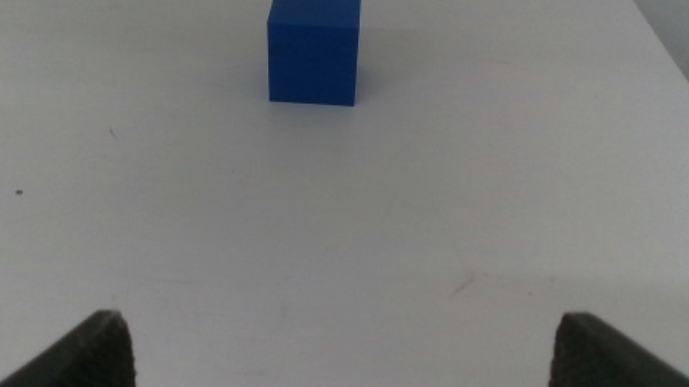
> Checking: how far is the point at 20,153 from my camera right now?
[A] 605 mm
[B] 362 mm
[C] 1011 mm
[B] 362 mm
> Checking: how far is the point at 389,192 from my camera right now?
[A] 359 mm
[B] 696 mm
[A] 359 mm
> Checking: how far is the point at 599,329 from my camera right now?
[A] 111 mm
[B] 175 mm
[A] 111 mm
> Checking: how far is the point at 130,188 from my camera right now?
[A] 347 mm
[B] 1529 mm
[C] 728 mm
[A] 347 mm
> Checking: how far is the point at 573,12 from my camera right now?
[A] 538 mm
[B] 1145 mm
[A] 538 mm
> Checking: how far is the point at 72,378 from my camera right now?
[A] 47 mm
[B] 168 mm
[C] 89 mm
[C] 89 mm
